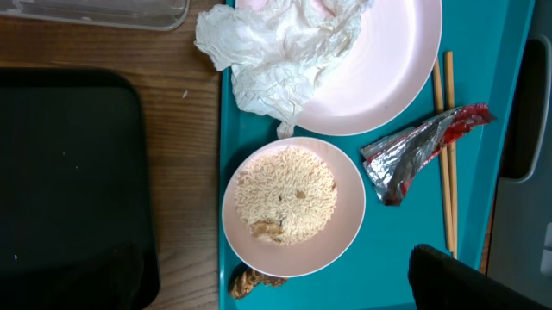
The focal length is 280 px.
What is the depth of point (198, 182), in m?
0.254
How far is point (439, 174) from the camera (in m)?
0.307
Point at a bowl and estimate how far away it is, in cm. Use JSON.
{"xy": [296, 259], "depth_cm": 24.9}
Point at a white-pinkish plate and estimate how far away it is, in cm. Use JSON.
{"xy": [371, 89], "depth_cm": 26.4}
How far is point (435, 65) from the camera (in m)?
0.276
